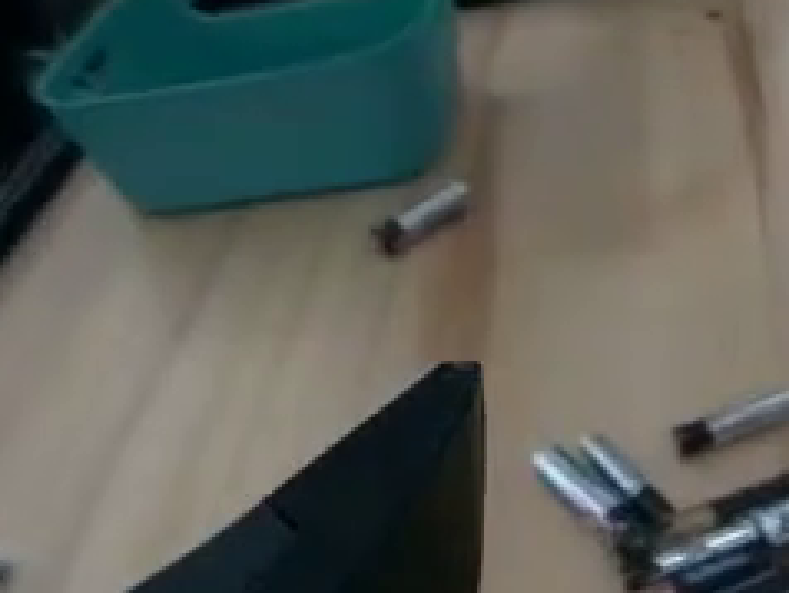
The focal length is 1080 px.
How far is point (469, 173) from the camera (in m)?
0.53
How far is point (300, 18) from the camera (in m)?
0.62
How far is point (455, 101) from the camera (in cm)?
56.0
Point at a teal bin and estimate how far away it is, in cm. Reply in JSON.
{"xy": [266, 101], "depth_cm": 49.6}
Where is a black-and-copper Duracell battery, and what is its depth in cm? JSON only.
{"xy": [760, 412], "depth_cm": 36.4}
